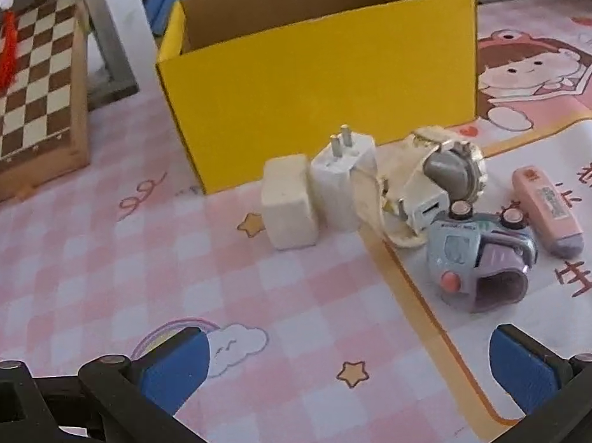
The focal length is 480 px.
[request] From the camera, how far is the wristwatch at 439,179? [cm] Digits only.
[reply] 30.0
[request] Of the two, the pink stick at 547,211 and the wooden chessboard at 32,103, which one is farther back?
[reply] wooden chessboard
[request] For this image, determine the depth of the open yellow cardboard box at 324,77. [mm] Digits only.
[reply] 336
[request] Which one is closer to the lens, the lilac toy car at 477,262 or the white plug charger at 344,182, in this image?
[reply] lilac toy car
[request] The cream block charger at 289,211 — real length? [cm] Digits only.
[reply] 6.3
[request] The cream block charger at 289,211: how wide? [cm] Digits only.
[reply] 3.5
